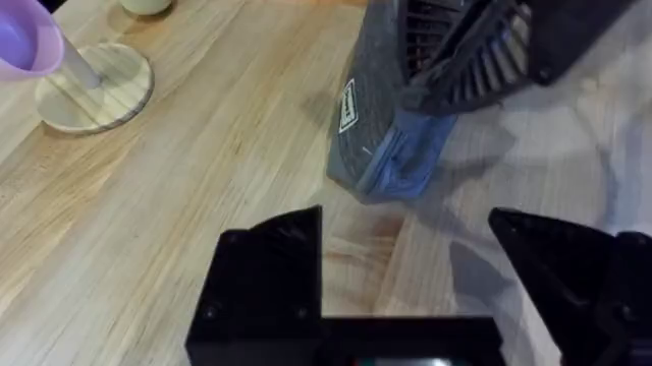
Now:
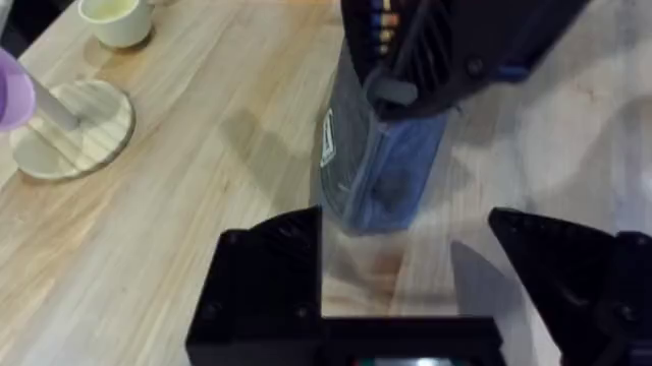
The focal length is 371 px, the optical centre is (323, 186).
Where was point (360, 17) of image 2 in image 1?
moved
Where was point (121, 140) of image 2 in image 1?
[140, 101]
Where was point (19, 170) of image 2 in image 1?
[43, 122]
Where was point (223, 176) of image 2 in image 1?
[236, 138]
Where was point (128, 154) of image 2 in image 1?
[146, 113]
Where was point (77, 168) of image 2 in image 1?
[98, 123]
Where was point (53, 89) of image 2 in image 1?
[78, 49]
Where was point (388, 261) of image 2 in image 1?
[390, 225]
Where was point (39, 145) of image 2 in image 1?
[62, 100]
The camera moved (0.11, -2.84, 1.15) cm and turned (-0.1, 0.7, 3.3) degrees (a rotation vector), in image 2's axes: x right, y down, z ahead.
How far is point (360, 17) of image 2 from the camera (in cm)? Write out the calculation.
Match in image 1: it moved, so can't triangulate
Depth by eye ≈ 16.1 cm
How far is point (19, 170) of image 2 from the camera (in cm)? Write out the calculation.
Match in image 1: (43, 122)
Lens distortion: small
Without the rotation = (43, 122) rotated by (0.1, -0.7, -3.3) degrees = (32, 137)
Disparity in y = 137 - 170 = -33 px
Pixels from centre = 137 - 186 = -49 px
Depth = (focal length * move down - pixels from centre * move ahead) / disparity = (371 * (-2.84) - (-49) * 1.15) / (-33) = (-1053.64 - (-56.35)) / (-33) = -997.29 / (-33) = 30.2 cm
